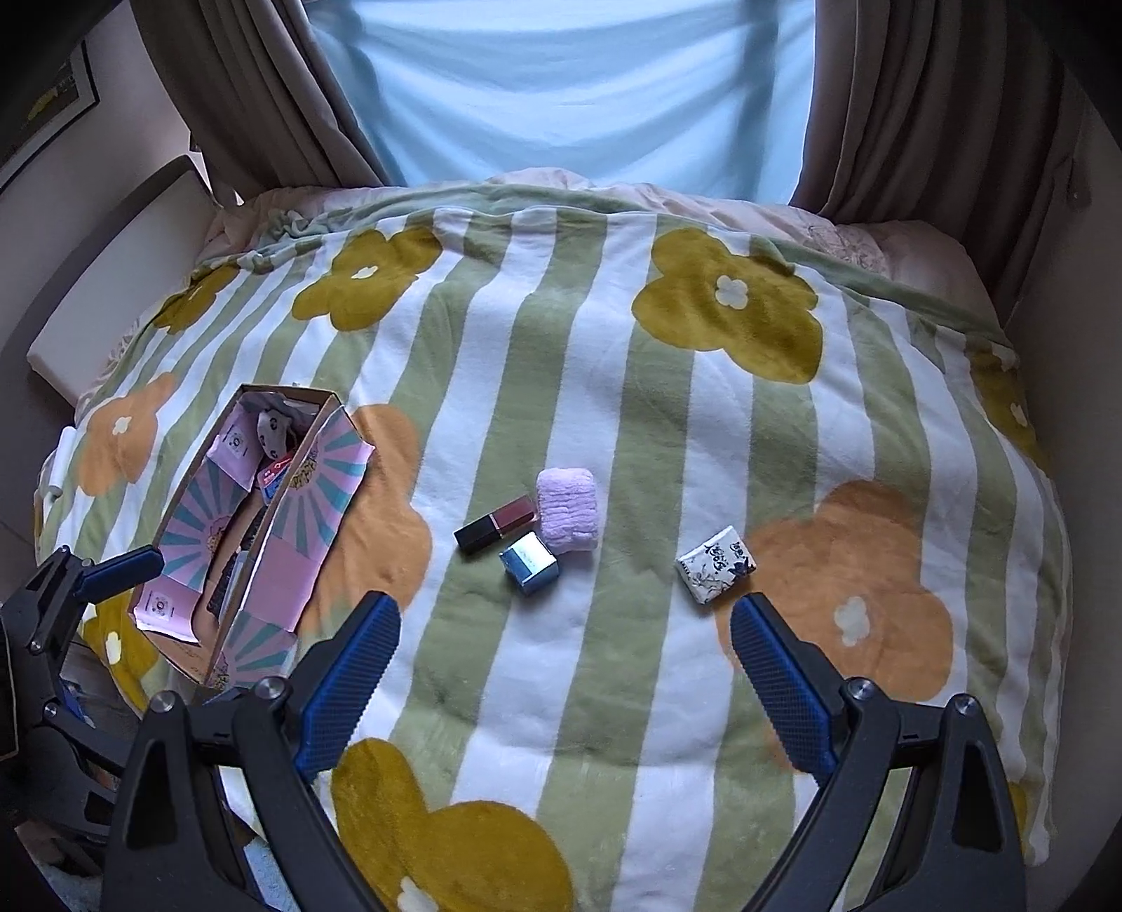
How wide is the pink towel at (566, 514), for grasping purposes? Tell me briefly.
Measured across, the pink towel at (566, 514) comes to 50 mm.
What is the longest dimension of the pink towel at (566, 514)? Tell me briefly.
The actual length of the pink towel at (566, 514) is close to 71 mm.
Find the depth of the striped blanket at (574, 746). Tell me briefly.
The striped blanket at (574, 746) appears at a camera distance of 298 mm.
